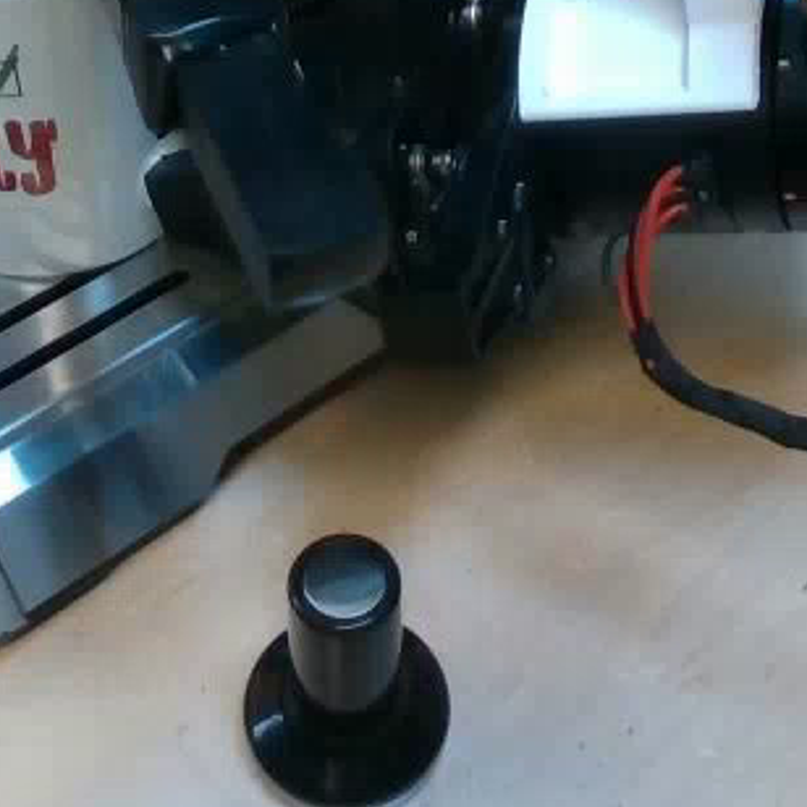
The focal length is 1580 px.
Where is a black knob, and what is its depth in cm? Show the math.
Location: (344, 706)
Edges: (270, 647), (446, 714)
Size in pixels = √((446 - 270)² + (714 - 647)²) = 188 px
True size ≈ 4.6 cm
Distance from the camera = focal length · true size / size in pixels = 1580 · 4.6 / 188 = 38.7 cm
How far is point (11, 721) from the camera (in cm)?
38.8
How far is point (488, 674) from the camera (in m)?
0.40
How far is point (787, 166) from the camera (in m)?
0.33
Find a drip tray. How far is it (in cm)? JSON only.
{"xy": [82, 404], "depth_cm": 38.2}
